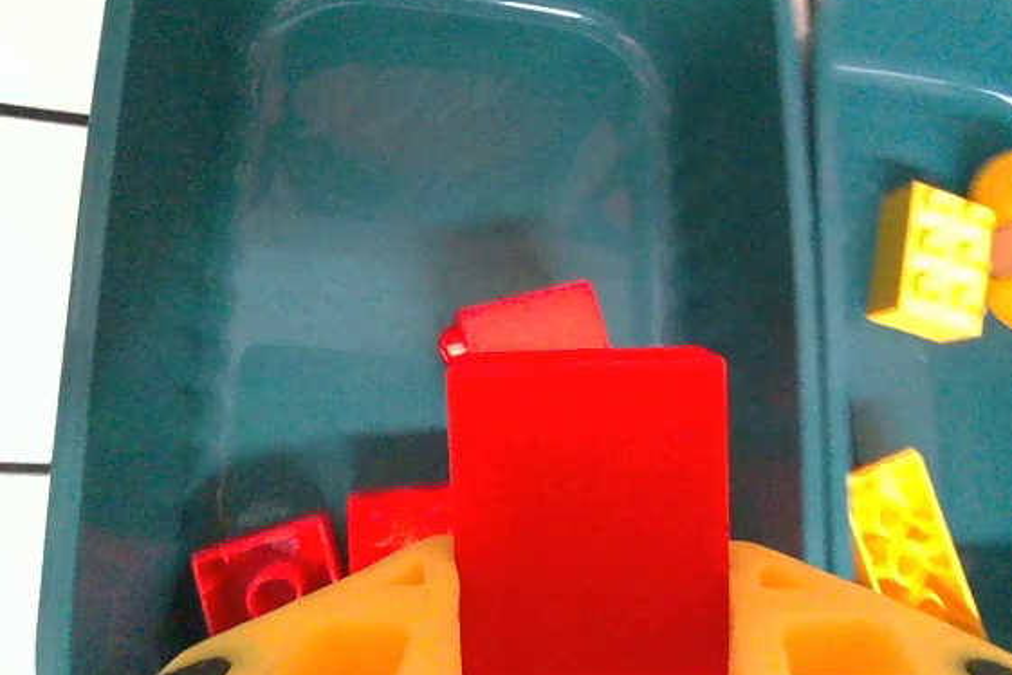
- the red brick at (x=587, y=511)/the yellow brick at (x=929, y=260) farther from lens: the yellow brick
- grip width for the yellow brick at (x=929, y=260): 3.7 centimeters
